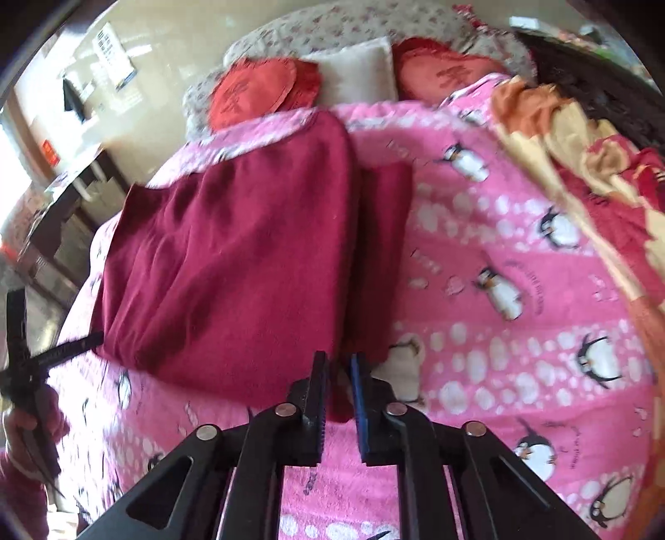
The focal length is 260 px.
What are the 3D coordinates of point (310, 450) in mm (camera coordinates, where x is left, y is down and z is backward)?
(7, 46, -65)

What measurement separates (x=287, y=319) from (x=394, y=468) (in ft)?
0.38

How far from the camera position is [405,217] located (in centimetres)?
16.7

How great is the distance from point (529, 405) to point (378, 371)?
117 mm

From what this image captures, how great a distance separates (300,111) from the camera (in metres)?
0.34

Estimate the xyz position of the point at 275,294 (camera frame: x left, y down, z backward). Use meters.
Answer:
(0.038, -0.001, -0.164)

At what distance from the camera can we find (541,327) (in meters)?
0.16

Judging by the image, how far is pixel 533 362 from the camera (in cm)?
14.8

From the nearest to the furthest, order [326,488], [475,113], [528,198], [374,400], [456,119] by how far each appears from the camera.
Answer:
[374,400] < [326,488] < [528,198] < [456,119] < [475,113]

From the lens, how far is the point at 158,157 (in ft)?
3.76

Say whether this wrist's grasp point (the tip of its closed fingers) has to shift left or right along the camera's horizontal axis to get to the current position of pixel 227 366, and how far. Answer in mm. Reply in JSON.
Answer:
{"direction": "left", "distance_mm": 74}

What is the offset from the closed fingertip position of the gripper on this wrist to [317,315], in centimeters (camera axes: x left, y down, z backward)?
(1.1, -2.5, -1.8)

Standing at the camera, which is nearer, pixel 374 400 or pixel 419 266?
pixel 374 400

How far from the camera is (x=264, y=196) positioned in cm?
20.1

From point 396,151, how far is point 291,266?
6.44 inches

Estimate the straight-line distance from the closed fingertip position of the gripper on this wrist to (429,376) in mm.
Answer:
68

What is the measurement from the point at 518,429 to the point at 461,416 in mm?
46

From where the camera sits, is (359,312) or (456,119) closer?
(359,312)

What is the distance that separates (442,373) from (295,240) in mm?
133

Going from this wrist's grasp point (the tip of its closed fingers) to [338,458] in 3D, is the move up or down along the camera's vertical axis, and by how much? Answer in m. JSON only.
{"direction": "down", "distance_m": 0.066}

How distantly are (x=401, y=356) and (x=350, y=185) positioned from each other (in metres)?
0.12

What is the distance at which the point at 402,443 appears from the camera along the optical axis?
0.06 meters

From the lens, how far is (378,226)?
0.524 ft

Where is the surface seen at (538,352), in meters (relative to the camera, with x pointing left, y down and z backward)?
(-0.160, 0.045, -0.151)

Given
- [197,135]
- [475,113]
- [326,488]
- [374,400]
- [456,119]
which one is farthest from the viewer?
[197,135]

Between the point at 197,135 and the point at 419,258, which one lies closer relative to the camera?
the point at 419,258

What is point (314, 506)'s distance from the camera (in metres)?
0.12
